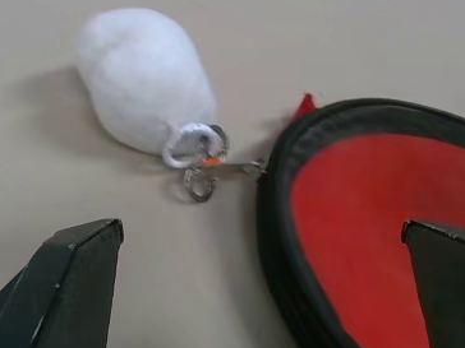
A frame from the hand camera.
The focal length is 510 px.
From the image, estimate how long the small white plush charm seen at (142, 73) really is. (in centimetres)
=> Approx. 6.4 centimeters
Range to the small white plush charm seen at (142, 73)? (in centimetres)
=> Approx. 17.8 centimeters
Measure the width of the small white plush charm seen at (142, 73) from the image. (in centimetres)
=> Approx. 4.3 centimeters
